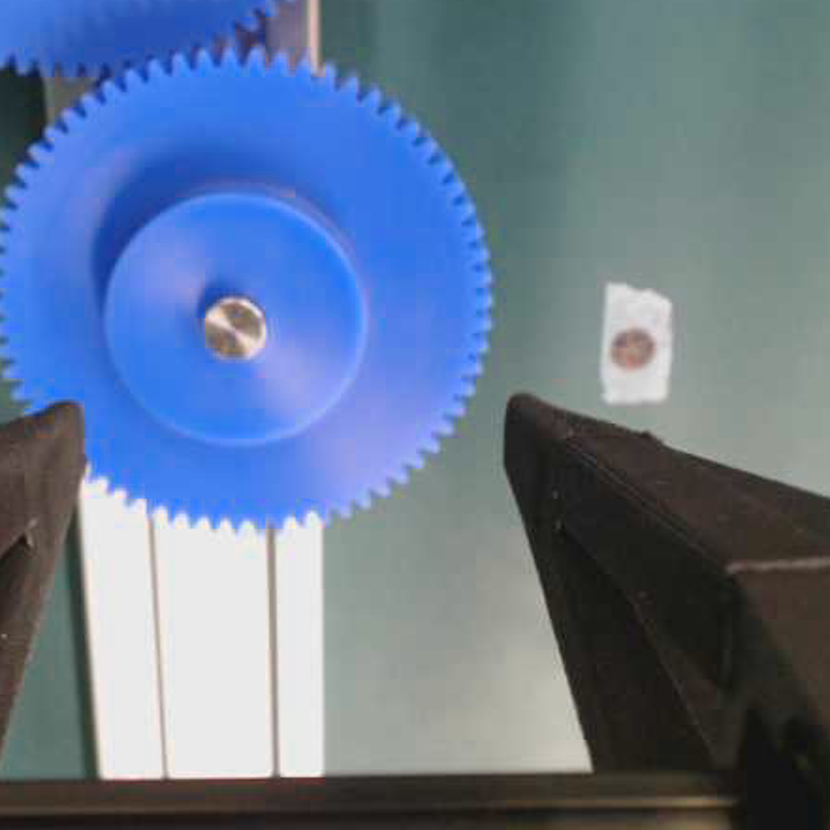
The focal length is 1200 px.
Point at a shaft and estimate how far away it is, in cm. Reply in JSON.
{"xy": [234, 324], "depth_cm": 22.8}
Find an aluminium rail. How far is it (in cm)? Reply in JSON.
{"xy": [207, 642], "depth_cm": 32.2}
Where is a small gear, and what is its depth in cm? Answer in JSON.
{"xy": [238, 285], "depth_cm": 22.8}
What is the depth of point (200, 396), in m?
0.237
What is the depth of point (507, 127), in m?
0.299
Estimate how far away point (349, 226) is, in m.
0.233
